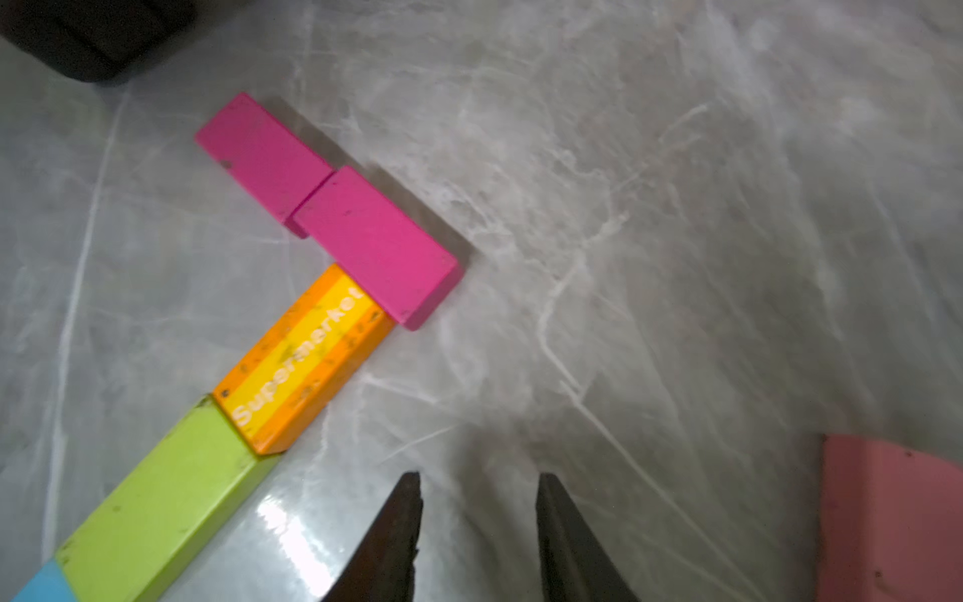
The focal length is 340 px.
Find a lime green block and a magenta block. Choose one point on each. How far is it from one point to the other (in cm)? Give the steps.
Lime green block: at (165, 510), depth ≈ 10.5 cm
Magenta block: at (245, 139), depth ≈ 13.8 cm
Offset in the image plane ≈ 12.3 cm
Depth offset = 13.8 − 10.5 = 3.3 cm
Distance = √(offset in the image plane² + depth offset²) = √(12.3² + 3.3²) = 12.7 cm
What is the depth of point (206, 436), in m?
0.110
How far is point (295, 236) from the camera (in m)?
0.142
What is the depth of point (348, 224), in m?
0.125
